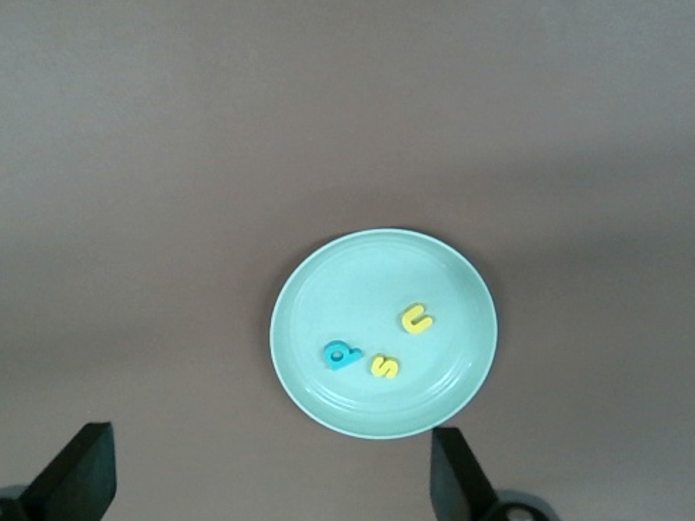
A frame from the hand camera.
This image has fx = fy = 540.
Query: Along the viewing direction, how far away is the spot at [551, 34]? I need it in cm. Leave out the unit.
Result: 43.3
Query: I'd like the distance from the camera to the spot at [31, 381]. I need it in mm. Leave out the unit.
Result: 494
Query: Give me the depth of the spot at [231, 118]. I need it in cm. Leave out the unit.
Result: 43.8
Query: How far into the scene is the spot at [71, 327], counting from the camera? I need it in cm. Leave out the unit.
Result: 48.1
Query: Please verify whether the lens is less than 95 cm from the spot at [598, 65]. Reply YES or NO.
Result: YES.
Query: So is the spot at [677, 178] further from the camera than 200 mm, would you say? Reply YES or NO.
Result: YES.
